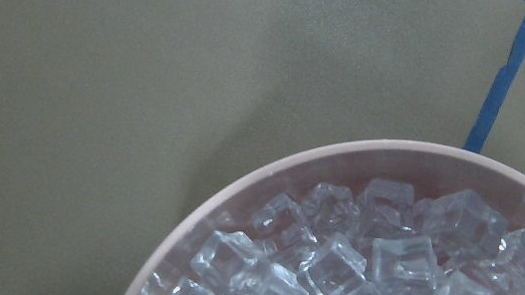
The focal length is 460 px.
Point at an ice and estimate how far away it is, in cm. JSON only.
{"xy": [332, 272], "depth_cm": 20.2}
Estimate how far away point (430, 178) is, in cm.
18.9
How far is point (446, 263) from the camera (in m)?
0.200
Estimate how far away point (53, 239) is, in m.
0.244
